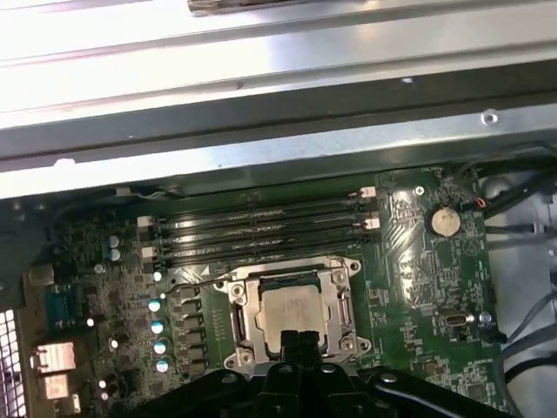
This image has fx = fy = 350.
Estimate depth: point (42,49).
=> 0.265 meters
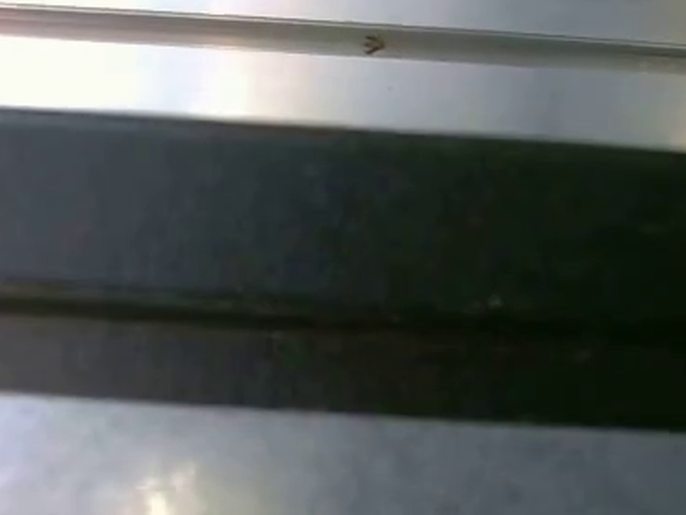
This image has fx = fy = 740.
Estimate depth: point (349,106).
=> 0.215 meters
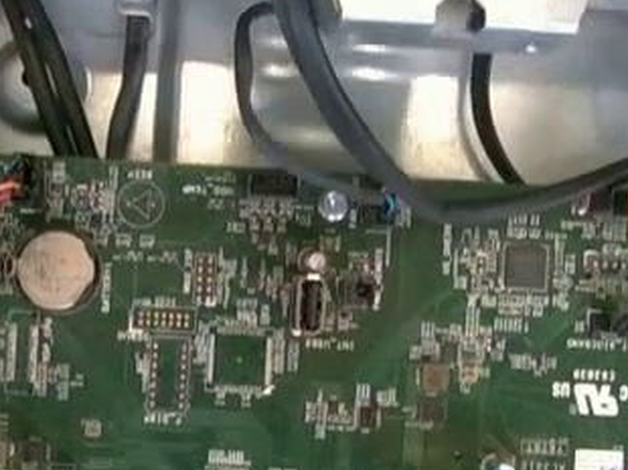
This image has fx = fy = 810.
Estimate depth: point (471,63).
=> 0.237 meters
